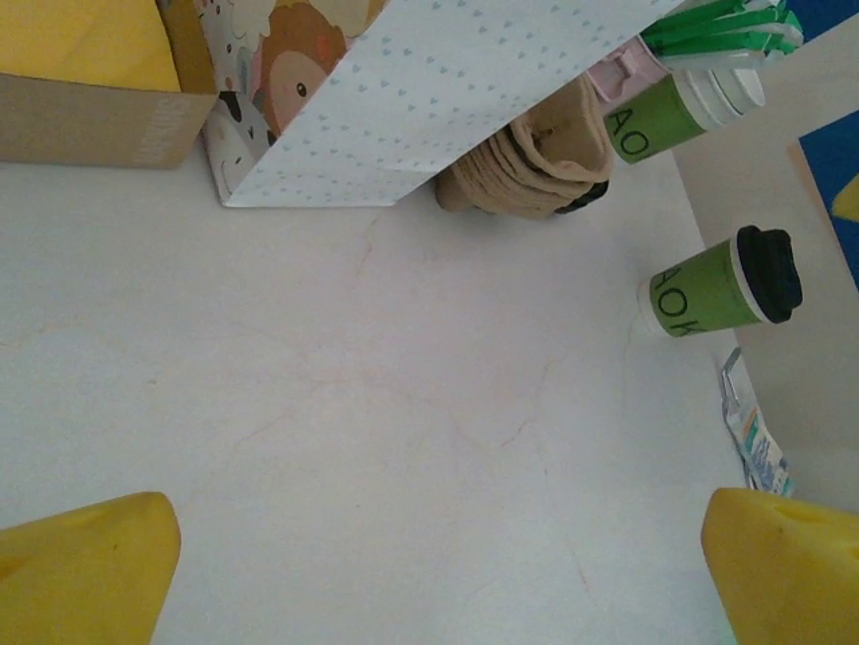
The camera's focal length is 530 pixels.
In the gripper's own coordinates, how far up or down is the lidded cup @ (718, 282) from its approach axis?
down by 9.5cm
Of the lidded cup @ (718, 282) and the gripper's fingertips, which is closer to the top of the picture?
the lidded cup @ (718, 282)
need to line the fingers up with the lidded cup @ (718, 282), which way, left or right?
right
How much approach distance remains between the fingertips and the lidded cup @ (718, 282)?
35.7cm
